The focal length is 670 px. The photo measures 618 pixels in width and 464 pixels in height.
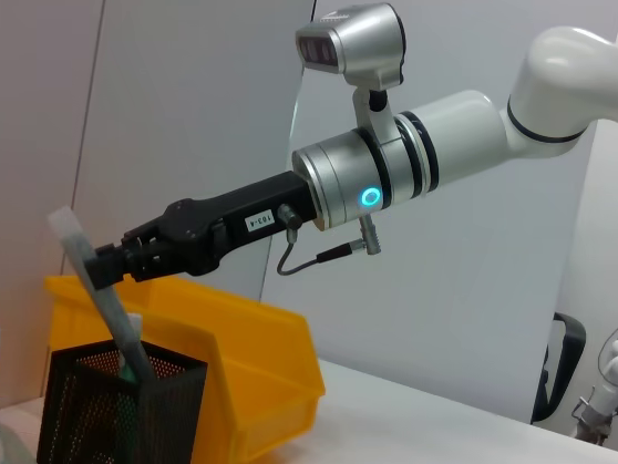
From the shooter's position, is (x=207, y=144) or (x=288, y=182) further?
(x=207, y=144)

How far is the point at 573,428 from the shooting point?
2383 mm

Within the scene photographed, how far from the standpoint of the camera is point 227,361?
0.64 metres

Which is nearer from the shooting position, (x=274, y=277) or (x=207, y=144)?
(x=207, y=144)

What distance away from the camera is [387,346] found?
3.062ft

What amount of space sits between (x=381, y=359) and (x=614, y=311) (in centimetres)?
176.6

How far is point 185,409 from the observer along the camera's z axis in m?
0.44

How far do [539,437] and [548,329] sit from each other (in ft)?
0.49

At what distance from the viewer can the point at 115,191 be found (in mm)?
664

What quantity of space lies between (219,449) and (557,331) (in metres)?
2.00

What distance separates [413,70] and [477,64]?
0.08 m

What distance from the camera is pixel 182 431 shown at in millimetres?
446

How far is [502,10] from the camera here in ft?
2.87

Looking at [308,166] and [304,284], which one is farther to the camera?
[304,284]

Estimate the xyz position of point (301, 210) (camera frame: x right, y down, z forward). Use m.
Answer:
(-0.005, -0.015, 0.483)

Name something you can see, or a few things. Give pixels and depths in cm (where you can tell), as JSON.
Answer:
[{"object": "knife", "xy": [90, 251]}, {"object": "holder", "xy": [116, 420], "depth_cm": 40.4}]

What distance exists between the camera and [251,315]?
0.63 m

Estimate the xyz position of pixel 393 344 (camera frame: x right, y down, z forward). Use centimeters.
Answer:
(11.7, 15.6, 93.0)
